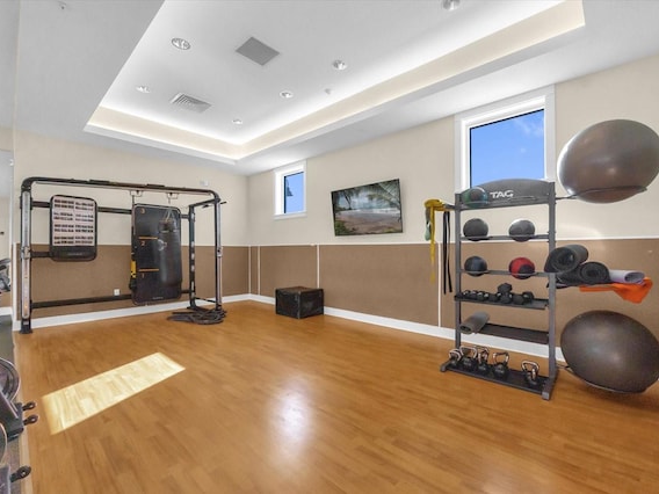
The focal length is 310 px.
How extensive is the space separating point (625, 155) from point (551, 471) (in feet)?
6.79

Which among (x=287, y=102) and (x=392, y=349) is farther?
(x=287, y=102)

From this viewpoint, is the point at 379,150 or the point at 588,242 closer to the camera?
the point at 588,242

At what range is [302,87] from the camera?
4333 millimetres

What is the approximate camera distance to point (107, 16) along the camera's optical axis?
8.30 feet

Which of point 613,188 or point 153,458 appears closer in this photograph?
point 153,458

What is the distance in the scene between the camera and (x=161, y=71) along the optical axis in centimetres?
397

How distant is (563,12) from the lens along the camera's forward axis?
8.78 ft

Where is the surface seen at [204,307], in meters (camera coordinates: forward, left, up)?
(6.16, 2.40, -1.18)

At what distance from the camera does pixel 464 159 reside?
3.98 m

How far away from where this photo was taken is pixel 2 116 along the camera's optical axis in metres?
4.51

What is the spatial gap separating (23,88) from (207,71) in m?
1.93

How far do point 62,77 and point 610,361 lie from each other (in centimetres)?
567

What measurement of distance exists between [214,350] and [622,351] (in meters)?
3.88

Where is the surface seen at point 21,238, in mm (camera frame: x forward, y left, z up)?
(4574, 4289, 121)

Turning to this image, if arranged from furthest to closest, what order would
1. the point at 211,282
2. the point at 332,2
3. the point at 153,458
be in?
the point at 211,282
the point at 332,2
the point at 153,458

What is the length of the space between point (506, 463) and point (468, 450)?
20 cm

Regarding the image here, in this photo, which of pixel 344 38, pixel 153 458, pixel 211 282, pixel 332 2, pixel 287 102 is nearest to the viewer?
pixel 153 458

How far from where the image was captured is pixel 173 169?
6.36 metres

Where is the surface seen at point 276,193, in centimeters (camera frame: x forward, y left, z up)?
(691, 114, 119)

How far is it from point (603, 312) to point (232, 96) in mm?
5068

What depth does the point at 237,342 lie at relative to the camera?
159 inches

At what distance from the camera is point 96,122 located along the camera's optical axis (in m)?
5.04
